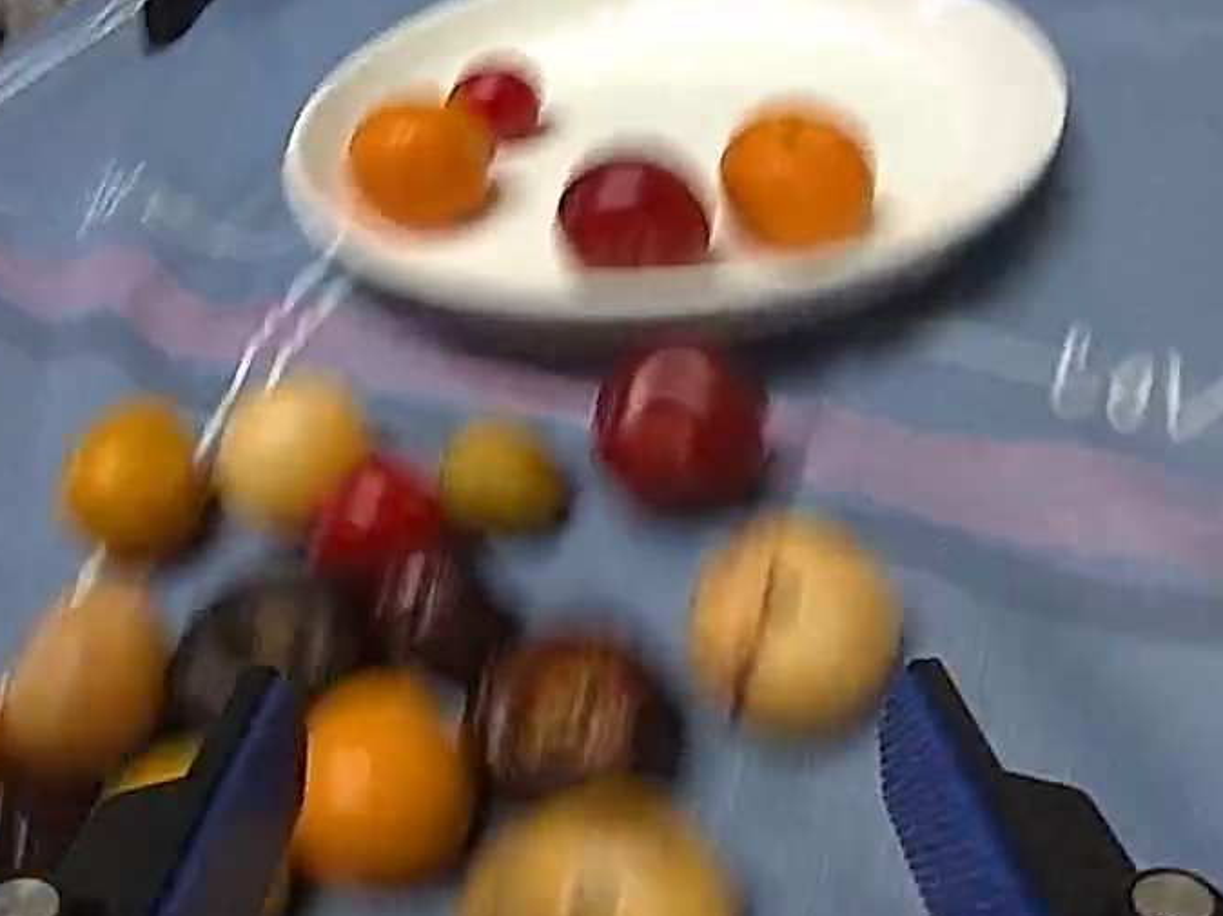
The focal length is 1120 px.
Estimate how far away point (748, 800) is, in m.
0.199
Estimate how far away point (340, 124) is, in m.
0.382
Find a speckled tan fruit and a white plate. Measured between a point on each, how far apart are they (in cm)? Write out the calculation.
Speckled tan fruit: at (799, 619), depth ≈ 19.9 cm
White plate: at (659, 46), depth ≈ 42.5 cm
Gap across the image ≈ 18.0 cm
Depth gap = 42.5 - 19.9 = 22.6 cm
Total distance = sqrt(gap across the image^2 + depth gap^2) = sqrt(18.0^2 + 22.6^2) = 28.9 cm
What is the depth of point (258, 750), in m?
0.102
